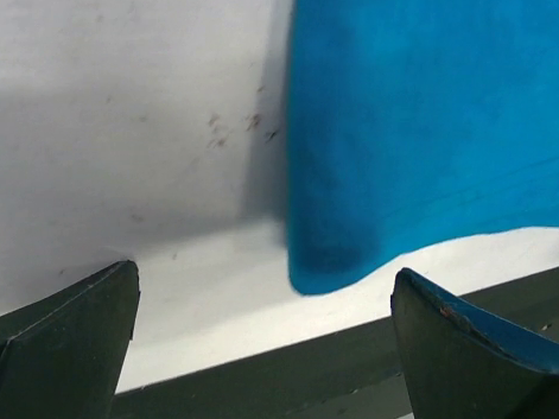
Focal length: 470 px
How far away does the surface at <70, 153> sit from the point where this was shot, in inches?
4.7
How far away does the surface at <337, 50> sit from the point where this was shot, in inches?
5.0
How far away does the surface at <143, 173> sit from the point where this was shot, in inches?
5.2
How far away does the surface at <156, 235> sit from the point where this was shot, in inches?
5.8
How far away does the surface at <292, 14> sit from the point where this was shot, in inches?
4.7
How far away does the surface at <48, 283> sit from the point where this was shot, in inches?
5.6
